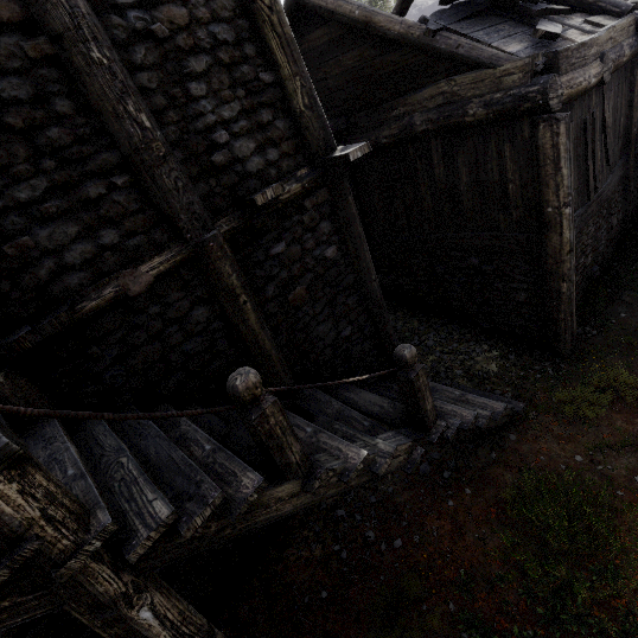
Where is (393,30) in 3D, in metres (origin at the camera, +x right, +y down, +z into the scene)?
(1.40, -5.34, 7.24)

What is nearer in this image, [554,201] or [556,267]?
[554,201]

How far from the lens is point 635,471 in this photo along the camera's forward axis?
5.58 metres

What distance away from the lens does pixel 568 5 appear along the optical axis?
8.76 m

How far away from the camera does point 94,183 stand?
407 centimetres

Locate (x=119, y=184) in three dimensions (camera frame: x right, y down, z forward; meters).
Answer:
(-2.10, -1.41, 4.17)

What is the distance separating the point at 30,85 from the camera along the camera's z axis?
370cm

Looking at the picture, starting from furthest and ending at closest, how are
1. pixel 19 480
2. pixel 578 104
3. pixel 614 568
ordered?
pixel 578 104 → pixel 614 568 → pixel 19 480

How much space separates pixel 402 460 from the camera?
178 inches

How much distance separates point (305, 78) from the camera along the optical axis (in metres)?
5.38

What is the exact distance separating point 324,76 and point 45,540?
9.78 meters

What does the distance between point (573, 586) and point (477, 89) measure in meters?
7.78

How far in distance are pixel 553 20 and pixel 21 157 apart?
9635mm

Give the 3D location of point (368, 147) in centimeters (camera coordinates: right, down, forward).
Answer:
(73, -248, 561)

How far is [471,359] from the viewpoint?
8.33m

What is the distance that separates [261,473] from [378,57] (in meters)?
8.16

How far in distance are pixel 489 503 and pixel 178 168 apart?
257 inches

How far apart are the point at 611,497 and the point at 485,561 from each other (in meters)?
2.15

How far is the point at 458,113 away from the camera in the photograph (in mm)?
7088

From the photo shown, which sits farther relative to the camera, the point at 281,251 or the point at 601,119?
the point at 601,119

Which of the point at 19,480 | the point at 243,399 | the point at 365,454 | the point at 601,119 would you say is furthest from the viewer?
the point at 601,119

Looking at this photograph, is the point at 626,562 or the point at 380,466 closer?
the point at 380,466

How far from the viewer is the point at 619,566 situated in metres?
4.61
